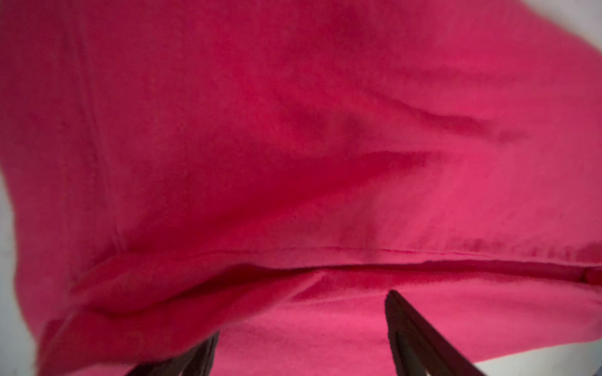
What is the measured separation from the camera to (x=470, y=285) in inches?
5.92

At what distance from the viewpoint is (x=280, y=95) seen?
0.296 ft

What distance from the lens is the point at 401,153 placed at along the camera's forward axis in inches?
4.21

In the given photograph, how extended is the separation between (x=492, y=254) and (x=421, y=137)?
0.327 feet

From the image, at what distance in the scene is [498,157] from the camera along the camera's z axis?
11.2 cm

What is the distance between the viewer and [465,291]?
153 mm

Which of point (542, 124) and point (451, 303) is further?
point (451, 303)

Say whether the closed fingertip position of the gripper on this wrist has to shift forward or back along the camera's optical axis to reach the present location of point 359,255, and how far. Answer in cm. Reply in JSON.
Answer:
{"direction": "forward", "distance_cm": 2.6}

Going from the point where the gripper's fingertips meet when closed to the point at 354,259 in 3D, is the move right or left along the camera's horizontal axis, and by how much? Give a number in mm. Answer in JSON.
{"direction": "right", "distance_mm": 30}

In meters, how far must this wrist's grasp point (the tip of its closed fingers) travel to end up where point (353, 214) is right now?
0.048

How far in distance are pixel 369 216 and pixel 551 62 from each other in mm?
111

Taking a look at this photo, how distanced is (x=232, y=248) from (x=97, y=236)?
0.057m

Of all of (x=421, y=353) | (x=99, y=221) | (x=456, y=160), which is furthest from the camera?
(x=456, y=160)

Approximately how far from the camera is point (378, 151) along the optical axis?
0.107m

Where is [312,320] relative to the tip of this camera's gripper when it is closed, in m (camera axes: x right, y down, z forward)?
(0.007, 0.028, 0.037)

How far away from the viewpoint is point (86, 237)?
89 mm

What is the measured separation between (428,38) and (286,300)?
134 millimetres

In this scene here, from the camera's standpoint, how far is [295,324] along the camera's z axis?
0.129m

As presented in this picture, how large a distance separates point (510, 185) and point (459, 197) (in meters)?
0.031

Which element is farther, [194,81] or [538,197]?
[538,197]

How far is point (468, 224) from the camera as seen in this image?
128 millimetres

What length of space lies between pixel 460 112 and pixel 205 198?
128 millimetres

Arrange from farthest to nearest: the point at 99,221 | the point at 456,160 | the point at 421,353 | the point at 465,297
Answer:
the point at 465,297
the point at 456,160
the point at 99,221
the point at 421,353

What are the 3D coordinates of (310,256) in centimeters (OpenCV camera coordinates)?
(0.4, 3.5, 10.9)

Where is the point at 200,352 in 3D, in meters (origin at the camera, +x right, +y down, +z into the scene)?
(-0.039, 0.059, 0.079)

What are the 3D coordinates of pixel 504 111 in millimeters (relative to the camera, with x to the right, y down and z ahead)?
(100, -34, 104)

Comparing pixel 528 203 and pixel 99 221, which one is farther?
pixel 528 203
